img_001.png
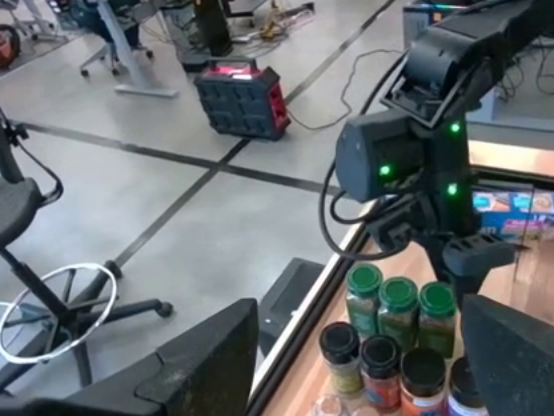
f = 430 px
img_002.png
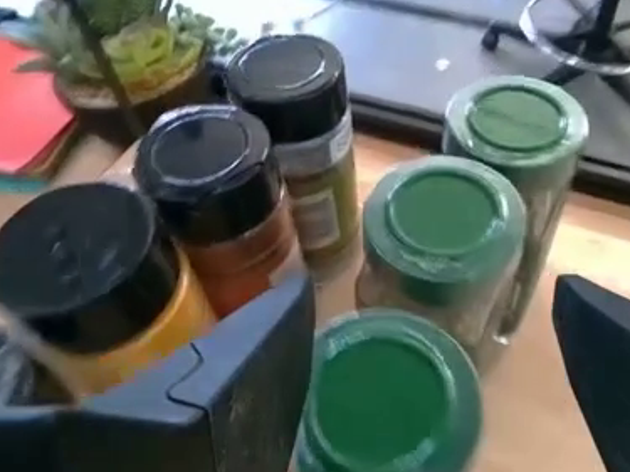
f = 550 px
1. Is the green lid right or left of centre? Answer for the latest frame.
Right
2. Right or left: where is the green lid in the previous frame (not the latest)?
Right
